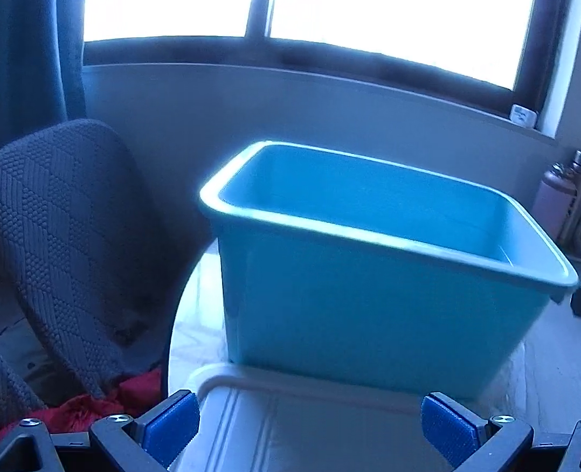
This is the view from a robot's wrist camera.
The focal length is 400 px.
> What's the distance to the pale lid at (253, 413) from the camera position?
approx. 0.32 m
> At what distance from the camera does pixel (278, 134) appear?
approx. 0.90 m
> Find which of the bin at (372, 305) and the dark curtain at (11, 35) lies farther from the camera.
the dark curtain
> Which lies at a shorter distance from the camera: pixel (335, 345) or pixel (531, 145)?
pixel (335, 345)
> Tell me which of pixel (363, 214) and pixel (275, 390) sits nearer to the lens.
pixel (275, 390)
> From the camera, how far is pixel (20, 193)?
approx. 0.59 m
